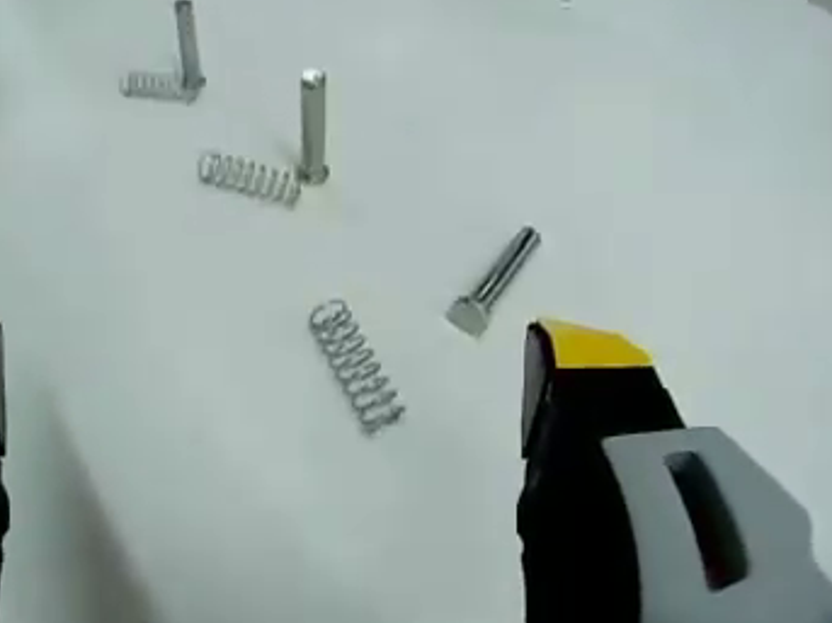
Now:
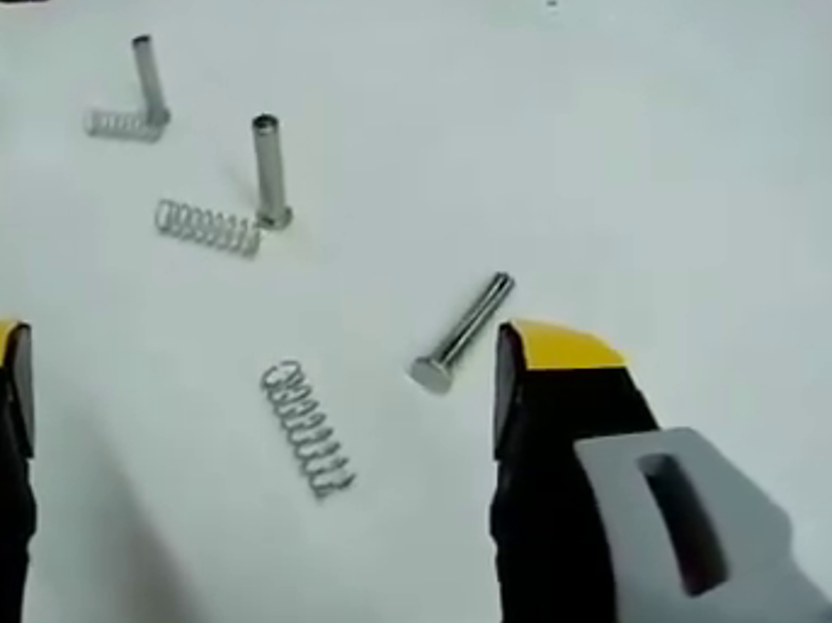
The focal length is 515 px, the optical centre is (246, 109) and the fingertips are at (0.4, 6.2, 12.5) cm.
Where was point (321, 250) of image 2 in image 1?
[356, 204]
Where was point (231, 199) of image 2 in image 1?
[272, 154]
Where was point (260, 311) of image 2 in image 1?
[301, 257]
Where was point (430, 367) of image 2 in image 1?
[469, 306]
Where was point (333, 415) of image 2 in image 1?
[379, 352]
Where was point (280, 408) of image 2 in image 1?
[328, 346]
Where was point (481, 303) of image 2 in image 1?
[511, 254]
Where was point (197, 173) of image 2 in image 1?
[234, 133]
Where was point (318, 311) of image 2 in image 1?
[359, 257]
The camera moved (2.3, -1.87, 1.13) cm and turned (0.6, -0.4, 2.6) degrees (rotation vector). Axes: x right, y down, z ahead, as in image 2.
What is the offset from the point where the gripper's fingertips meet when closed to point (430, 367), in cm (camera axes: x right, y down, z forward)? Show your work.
In image 1: (469, 306)
Lens distortion: too large to triangulate
Estimated depth ≈ 16.1 cm
Right of the camera ≈ 6.7 cm
Down from the camera ≈ 9.3 cm
From the fingertips = (right, down, depth) − fingertips = (6.7, 9.3, 16.1) − (0.4, 6.2, 12.5) = (6.3, 3.1, 3.6) cm
Between the fingers? no
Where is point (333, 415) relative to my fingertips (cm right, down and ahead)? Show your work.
In image 1: (379, 352)
Lens distortion: noticeable, but triangulation still works here
With the camera's turn undone = (379, 352) rotated by (-0.6, 0.4, -2.6) degrees = (395, 353)
Parallax in x = 395 − 333 = 62 px
Pixels from centre = 395 − 246 = 149 px
Depth = (focal length × move right − pixels from centre × move ahead) / parallax = (515 × 2.3 − 149 × 1.13) / 62 = (1184.5 − 168.37) / 62 = 1016.13 / 62 = 16.4 cm
Right of the camera ≈ 3.2 cm
Down from the camera ≈ 11.3 cm
From the fingertips = (right, down, depth) − fingertips = (3.2, 11.3, 16.4) − (0.4, 6.2, 12.5) = (2.8, 5.1, 3.9) cm
Between the fingers? no
